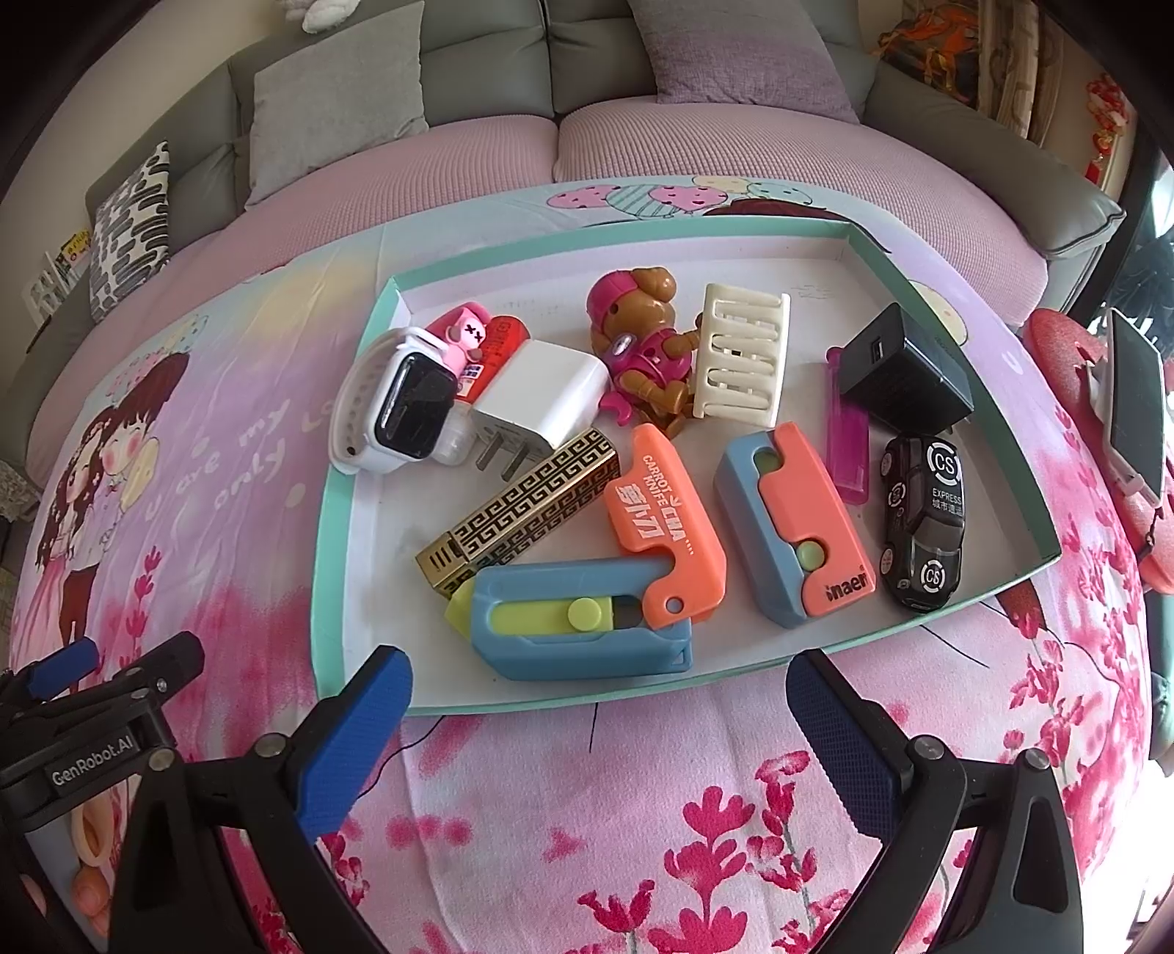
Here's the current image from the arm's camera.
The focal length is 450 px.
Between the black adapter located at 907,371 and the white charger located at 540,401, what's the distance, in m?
0.143 m
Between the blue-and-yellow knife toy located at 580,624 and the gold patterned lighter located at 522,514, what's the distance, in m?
0.042 m
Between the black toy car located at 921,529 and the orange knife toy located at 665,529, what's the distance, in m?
0.095 m
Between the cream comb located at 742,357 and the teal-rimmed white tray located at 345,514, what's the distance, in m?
0.163 m
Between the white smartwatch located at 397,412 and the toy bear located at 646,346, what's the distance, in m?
0.100 m
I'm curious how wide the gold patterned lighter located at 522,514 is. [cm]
2.2 cm
